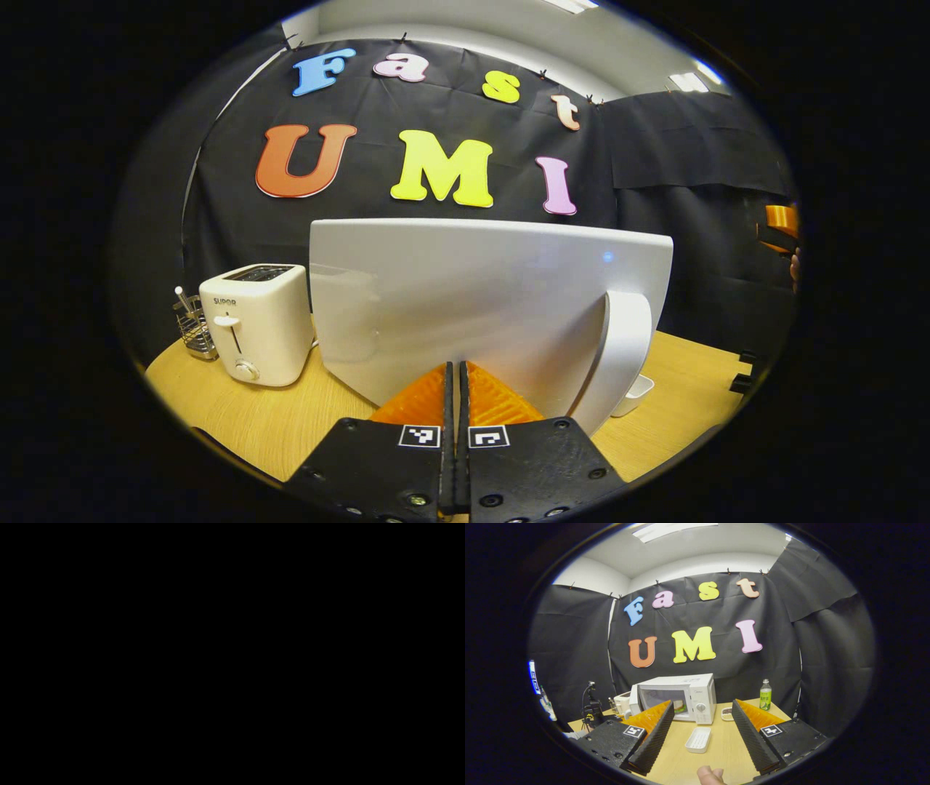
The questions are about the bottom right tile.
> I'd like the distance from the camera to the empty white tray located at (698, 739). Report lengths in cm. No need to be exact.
35 cm
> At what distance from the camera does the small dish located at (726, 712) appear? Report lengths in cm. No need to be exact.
58 cm
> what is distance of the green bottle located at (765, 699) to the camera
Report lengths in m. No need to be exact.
0.49 m
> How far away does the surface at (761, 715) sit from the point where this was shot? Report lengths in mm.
93 mm
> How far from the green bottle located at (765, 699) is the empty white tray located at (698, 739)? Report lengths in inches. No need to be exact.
15 in
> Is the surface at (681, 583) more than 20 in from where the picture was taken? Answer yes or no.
yes
